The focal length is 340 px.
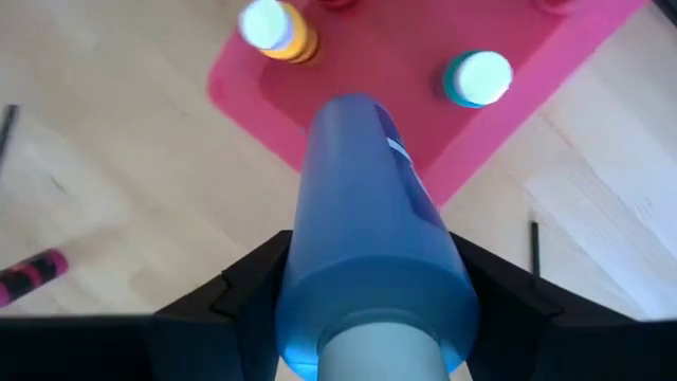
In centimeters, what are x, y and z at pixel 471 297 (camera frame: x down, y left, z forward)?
(2.3, -2.8, 7.3)

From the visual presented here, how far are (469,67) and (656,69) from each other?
0.603 ft

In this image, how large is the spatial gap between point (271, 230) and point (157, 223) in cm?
12.7

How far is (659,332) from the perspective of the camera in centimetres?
4.0

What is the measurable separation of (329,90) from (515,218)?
0.198 m

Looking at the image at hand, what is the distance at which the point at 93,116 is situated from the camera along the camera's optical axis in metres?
0.342

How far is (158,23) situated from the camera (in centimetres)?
30.6

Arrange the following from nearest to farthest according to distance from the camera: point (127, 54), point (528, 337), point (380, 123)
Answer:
point (528, 337) < point (380, 123) < point (127, 54)

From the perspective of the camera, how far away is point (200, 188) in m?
0.344

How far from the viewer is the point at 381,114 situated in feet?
0.533

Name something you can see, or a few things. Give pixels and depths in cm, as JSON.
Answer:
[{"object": "pale cap", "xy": [383, 355], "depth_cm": 6.1}, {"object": "lilac-blue paint bottle", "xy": [364, 181], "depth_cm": 9.9}]

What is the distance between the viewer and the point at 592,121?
0.890 feet

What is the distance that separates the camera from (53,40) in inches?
12.85

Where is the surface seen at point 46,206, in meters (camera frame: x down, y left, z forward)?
(0.022, 0.326, 0.382)

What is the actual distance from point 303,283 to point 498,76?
0.165 m

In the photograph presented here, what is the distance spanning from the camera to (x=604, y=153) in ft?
0.906

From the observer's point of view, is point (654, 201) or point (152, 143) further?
point (152, 143)

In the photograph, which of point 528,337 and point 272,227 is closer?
point 528,337
